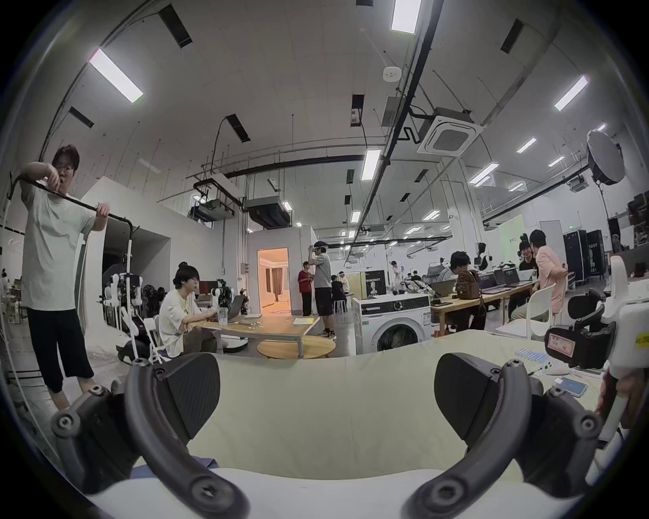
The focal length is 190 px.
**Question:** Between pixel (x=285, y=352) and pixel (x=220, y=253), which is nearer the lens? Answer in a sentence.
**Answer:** Measured from the camera, the closer of pixel (x=220, y=253) and pixel (x=285, y=352) is pixel (x=285, y=352).

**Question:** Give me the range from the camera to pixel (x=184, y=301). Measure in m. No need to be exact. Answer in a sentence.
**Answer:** Measured from the camera, pixel (x=184, y=301) is 1.4 m away.

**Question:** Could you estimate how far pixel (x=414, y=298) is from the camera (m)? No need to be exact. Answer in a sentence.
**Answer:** From the viewpoint of this photo, pixel (x=414, y=298) is 1.4 m away.

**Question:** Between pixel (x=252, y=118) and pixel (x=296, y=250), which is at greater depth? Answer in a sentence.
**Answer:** Checking pixel (x=252, y=118) against pixel (x=296, y=250), the farther from the camera turns out to be pixel (x=296, y=250).

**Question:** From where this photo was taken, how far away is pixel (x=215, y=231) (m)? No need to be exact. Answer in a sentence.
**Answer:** The range from the camera to pixel (x=215, y=231) is 5.8 m.

